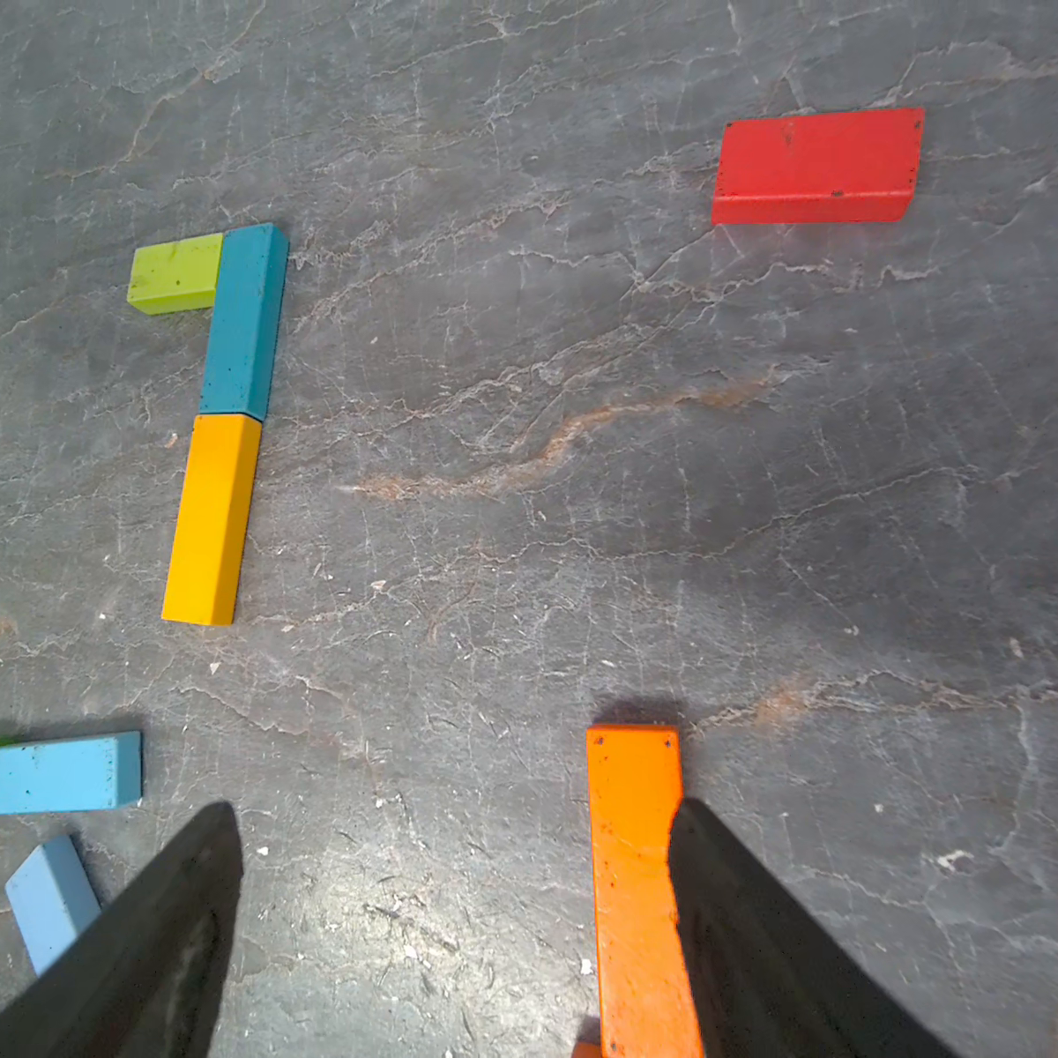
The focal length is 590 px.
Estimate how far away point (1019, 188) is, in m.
0.193
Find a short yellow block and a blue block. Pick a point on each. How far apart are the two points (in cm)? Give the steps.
Short yellow block: pixel (214, 512), depth: about 27.0 cm
Blue block: pixel (255, 248), depth: about 28.8 cm
Offset in the image plane: about 12.1 cm
Depth offset = 28.8 - 27.0 = 1.8 cm
Straight-line distance = sqrt(offset in the image plane^2 + depth offset^2) = sqrt(12.1^2 + 1.8^2) = 12.2 cm
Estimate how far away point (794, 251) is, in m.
0.214
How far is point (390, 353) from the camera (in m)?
0.268
